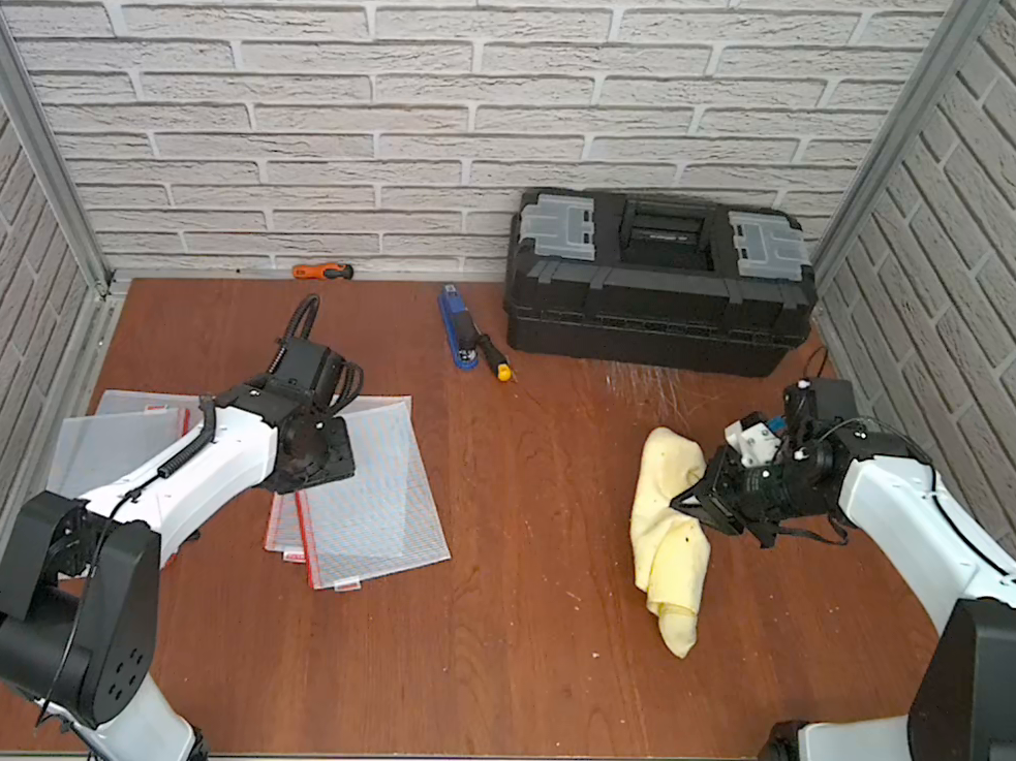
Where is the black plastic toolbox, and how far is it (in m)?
(698, 291), 0.987 m
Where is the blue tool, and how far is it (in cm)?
(464, 341), 109.1 cm
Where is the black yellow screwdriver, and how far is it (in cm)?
(501, 370), 108.5 cm
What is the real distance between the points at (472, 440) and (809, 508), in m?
0.442
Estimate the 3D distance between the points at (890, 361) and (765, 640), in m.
0.470
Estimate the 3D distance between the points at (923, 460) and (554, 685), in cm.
44.6
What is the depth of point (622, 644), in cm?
86.9
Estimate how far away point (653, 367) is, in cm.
112.2
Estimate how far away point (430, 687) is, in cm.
83.4
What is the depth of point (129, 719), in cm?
55.0
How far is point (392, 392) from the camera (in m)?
1.086
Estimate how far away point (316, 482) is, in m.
0.829
